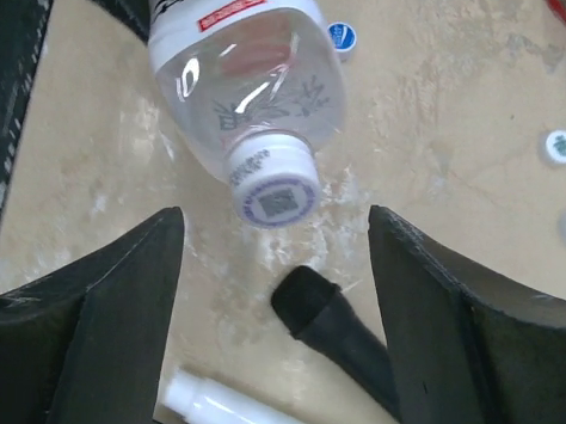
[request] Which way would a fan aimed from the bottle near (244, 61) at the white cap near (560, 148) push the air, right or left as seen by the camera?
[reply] right
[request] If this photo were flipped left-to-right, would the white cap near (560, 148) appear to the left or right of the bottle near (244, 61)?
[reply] left
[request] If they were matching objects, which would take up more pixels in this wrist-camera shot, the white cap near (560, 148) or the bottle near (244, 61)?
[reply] the bottle
